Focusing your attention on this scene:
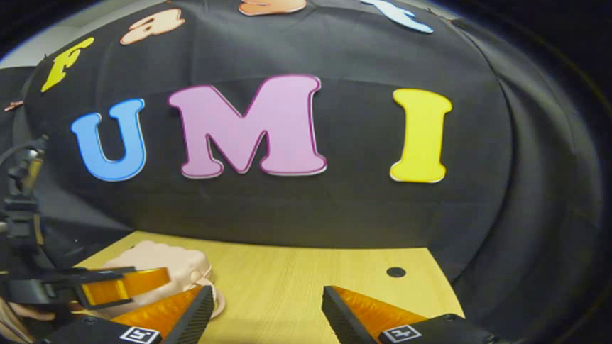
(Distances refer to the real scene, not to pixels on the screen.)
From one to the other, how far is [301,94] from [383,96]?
0.19 m

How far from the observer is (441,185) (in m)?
0.54

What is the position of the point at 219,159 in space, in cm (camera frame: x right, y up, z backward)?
(-20.9, 4.2, -50.3)

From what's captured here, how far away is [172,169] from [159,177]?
63 millimetres

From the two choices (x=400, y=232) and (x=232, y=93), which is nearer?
(x=232, y=93)

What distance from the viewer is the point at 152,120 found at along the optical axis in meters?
0.45

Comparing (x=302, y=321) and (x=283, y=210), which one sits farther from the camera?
(x=283, y=210)

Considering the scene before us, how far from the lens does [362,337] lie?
65mm

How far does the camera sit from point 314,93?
0.45 metres

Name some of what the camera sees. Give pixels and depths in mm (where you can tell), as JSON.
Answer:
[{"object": "table", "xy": [298, 279], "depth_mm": 511}, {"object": "suitcase", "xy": [165, 262]}]

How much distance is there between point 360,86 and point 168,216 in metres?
0.72

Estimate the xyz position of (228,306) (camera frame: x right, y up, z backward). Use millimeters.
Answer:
(-169, -348, -378)

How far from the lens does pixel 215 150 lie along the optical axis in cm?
49.5

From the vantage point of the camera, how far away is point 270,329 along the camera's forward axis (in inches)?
12.75

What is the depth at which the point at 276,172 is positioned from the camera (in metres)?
0.52

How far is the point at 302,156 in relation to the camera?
50.3cm

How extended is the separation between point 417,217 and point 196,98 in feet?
2.31
